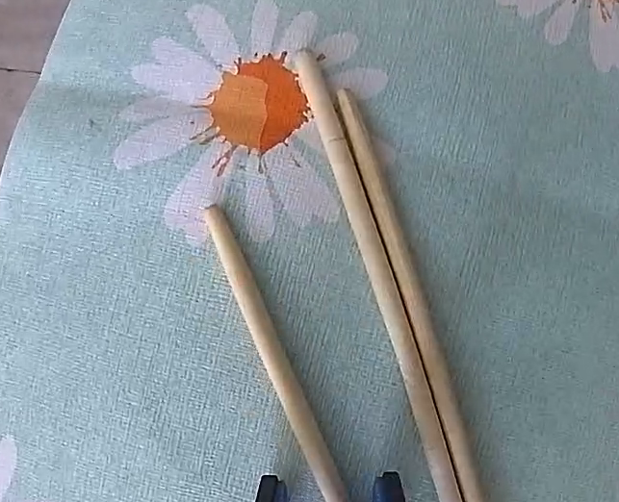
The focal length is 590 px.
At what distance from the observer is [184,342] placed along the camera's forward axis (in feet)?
0.414

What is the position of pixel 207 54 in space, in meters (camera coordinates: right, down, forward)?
(-0.024, -0.047, 0.134)

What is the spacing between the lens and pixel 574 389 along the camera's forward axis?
0.122 m

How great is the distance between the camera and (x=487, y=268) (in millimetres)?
126

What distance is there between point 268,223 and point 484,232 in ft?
0.155

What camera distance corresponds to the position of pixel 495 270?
0.126m

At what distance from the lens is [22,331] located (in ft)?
0.420

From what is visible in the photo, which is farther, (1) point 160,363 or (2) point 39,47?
(2) point 39,47

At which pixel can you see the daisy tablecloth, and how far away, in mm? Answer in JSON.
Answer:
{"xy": [571, 279], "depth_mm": 125}

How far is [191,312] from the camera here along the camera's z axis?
12.7cm

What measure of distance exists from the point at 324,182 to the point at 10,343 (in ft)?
0.271

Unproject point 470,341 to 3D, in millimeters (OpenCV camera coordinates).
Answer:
(35, 19, 124)

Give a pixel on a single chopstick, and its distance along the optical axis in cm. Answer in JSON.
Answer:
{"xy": [276, 365], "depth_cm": 12.4}

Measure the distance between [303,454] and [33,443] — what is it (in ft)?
0.212

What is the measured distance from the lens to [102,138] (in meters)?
0.132

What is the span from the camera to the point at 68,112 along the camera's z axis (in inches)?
5.27

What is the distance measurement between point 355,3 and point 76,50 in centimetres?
6.9
